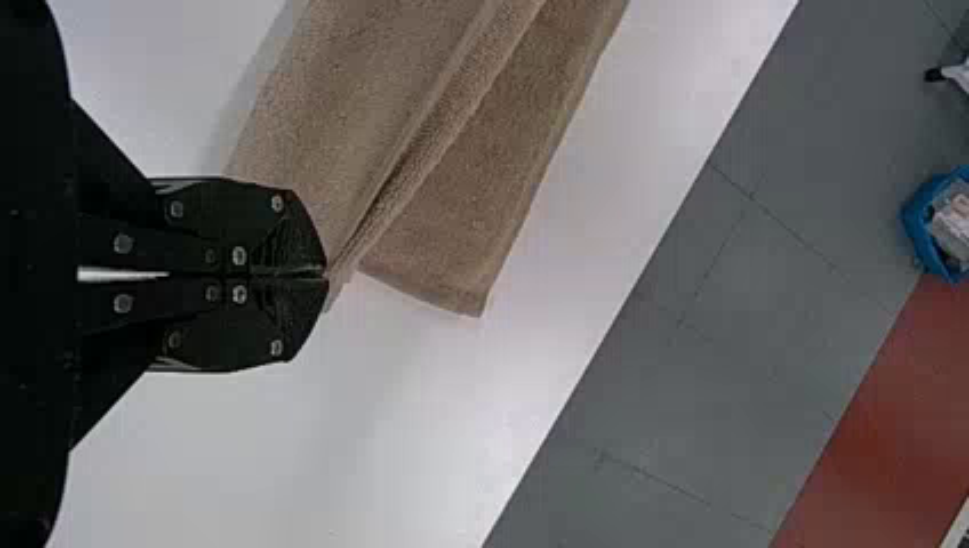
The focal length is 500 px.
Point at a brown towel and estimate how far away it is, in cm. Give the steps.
Pixel: (421, 94)
Endpoints: (285, 50), (542, 170)
Size in pixels = √((542 - 285)² + (170 - 50)²) = 284 px
Real size ≈ 17.1 cm
Distance = focal length · real size / size in pixels = 500 · 17.1 / 284 = 30.1 cm
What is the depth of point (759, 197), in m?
1.391
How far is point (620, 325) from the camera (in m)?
1.318
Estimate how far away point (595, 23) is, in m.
0.328
